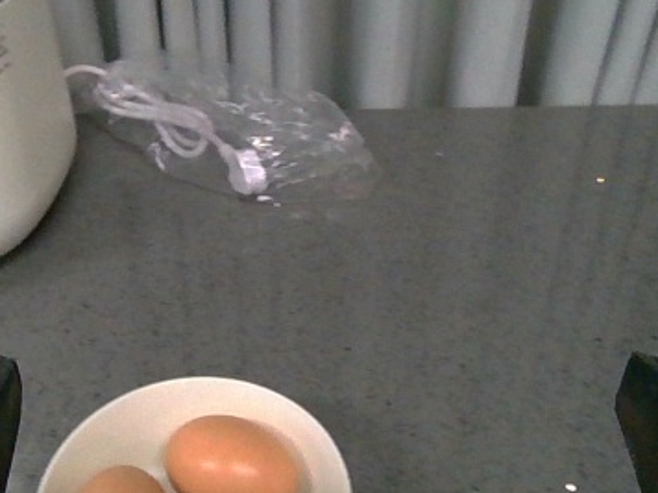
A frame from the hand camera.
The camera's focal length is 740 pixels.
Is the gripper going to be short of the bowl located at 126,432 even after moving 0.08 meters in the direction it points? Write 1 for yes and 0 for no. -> 1
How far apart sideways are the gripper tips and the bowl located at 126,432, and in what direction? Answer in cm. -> Left: 5.9 centimeters.
